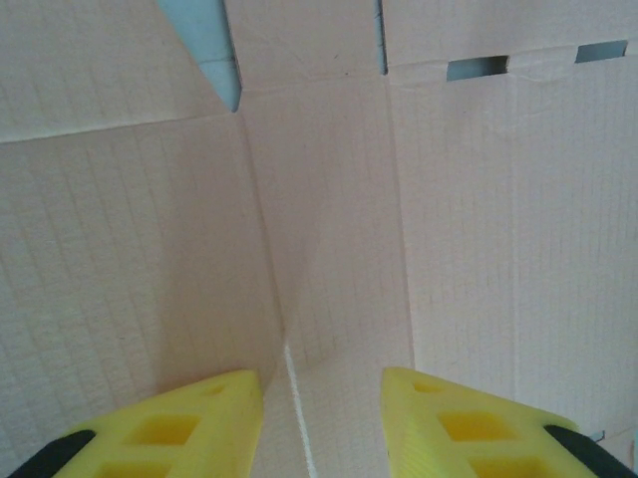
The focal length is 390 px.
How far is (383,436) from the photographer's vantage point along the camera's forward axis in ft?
0.376

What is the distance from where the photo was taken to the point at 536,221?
0.122 metres

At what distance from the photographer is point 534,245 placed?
0.405 ft

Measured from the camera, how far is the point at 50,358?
71 millimetres

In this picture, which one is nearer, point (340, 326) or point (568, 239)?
point (340, 326)

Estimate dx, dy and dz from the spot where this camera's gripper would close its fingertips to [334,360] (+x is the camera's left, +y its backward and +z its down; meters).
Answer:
(-0.005, -0.008, -0.004)

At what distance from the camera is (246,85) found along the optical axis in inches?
3.06

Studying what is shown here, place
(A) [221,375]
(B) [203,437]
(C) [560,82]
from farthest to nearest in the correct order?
(C) [560,82] > (A) [221,375] > (B) [203,437]

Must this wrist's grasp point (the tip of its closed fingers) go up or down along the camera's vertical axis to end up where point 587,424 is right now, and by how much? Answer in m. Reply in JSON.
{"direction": "down", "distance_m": 0.037}

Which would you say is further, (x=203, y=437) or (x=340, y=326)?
(x=340, y=326)

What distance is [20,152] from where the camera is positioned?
0.064 meters

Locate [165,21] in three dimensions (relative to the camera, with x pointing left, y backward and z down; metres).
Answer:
(0.027, -0.071, -0.040)

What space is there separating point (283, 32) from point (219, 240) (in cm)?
4.4

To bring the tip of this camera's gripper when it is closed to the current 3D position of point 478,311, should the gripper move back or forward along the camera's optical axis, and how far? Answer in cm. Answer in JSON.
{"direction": "forward", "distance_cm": 2.7}

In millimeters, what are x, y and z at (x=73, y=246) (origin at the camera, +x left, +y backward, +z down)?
(43, -70, 1)

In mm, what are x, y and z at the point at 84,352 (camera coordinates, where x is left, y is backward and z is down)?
(44, -74, 21)

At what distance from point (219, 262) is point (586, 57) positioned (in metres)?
0.123

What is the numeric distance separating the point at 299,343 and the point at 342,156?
46mm

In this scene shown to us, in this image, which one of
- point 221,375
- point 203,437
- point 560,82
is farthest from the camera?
point 560,82

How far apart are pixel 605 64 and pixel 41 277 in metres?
0.160

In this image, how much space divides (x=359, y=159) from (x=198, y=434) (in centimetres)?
6.5

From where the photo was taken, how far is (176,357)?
0.273ft

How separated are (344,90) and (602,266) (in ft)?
0.388

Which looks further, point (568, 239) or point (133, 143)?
point (568, 239)

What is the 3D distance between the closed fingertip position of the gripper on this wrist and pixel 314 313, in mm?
18

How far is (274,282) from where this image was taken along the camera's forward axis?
8.9 centimetres

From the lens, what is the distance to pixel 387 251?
101mm
